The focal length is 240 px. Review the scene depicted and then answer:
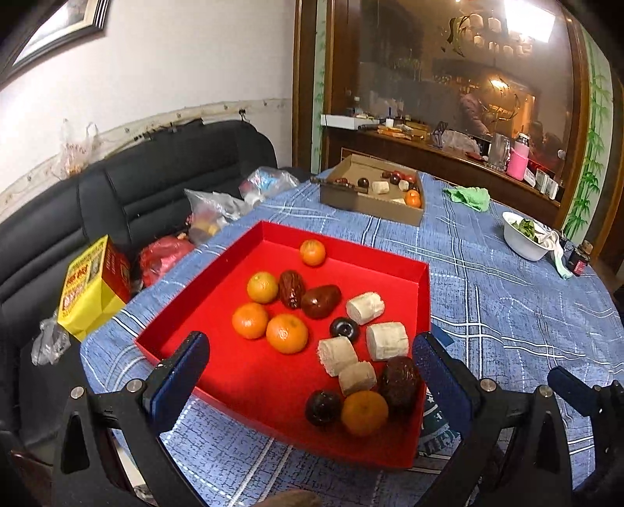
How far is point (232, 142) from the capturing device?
1075 mm

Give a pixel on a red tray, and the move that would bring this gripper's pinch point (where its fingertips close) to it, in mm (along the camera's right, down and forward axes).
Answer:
[242, 370], offset (-60, 59, 57)

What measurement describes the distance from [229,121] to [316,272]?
46.73 inches

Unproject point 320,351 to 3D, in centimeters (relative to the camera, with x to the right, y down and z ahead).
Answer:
(0.7, 7.5, 19.3)

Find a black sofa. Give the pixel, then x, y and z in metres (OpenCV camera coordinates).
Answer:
(155,187), at (-0.674, -0.326, 0.842)

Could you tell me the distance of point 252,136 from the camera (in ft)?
3.741

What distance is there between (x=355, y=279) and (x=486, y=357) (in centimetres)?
18.7

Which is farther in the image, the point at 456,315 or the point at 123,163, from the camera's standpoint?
the point at 123,163

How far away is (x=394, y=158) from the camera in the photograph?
0.946m

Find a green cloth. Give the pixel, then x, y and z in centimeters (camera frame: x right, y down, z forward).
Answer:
[468, 197], at (42.8, -17.9, 53.6)

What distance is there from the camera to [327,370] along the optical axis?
0.188 metres

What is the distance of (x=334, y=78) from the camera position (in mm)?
992

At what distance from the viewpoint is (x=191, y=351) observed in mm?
85

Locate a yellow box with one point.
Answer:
(90, 288)

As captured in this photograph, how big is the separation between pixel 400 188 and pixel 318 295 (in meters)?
0.444

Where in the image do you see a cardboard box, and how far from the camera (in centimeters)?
[372, 198], 41.8 centimeters

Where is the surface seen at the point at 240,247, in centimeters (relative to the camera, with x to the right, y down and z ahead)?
(-9.1, -2.0, 29.5)

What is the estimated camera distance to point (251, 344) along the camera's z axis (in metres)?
0.209

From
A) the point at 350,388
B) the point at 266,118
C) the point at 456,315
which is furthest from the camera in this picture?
the point at 266,118

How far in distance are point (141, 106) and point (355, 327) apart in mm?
1343

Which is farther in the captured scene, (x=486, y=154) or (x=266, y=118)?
(x=266, y=118)

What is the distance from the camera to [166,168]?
86.1 centimetres
